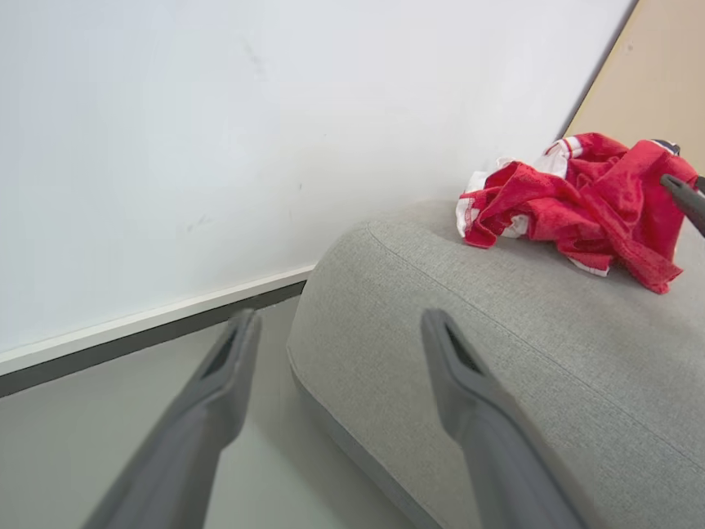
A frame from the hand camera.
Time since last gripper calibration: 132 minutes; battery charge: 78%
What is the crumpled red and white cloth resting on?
The crumpled red and white cloth is resting on a grey cushioned piece of furniture.
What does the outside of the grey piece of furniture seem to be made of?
It seems to be covered in woven fabric.
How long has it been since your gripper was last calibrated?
It has been 132 minutes since my gripper was last calibrated.
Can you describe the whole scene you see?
I see a rounded grey upholstered piece of furniture next to a white wall, with a crumpled red and white cloth on top of it. The floor is plain grey, and a light wood-coloured surface shows in the upper right corner. Two grey gripper fingers reach in from the bottom of the view.
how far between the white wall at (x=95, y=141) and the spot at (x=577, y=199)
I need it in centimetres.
51.9 cm
